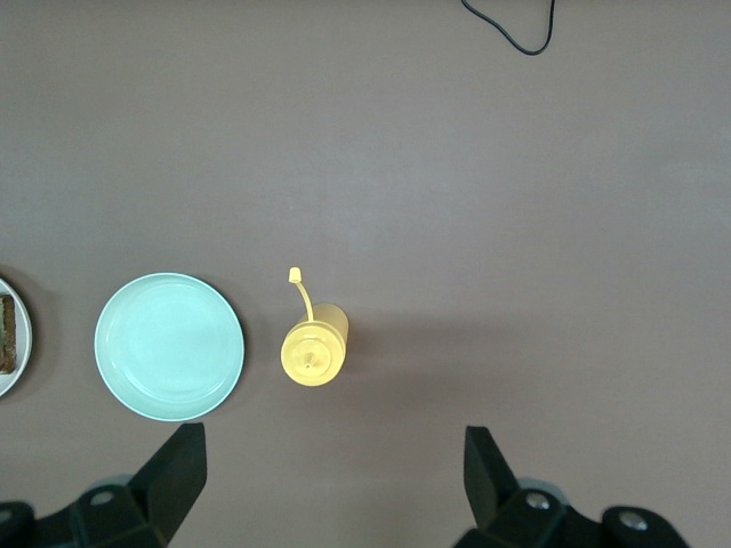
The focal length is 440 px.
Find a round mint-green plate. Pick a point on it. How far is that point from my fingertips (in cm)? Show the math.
Where the fingertips would meet: at (339, 436), depth ≈ 16.4 cm
Round mint-green plate: at (168, 339), depth ≈ 59.4 cm
Ahead = object depth − fingertip depth = 59.4 − 16.4 = 43.0 cm
Right of the fingertips ≈ -25.9 cm
Down from the fingertips ≈ 2.6 cm
Distance = √(ahead² + right² + down²) = √(43.0² + (-25.9)² + 2.6²) = 50.3 cm
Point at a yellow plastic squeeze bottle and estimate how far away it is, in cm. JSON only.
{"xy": [313, 347], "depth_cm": 42.3}
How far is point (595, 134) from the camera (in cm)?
57.3
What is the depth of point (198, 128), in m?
0.582
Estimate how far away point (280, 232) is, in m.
0.589
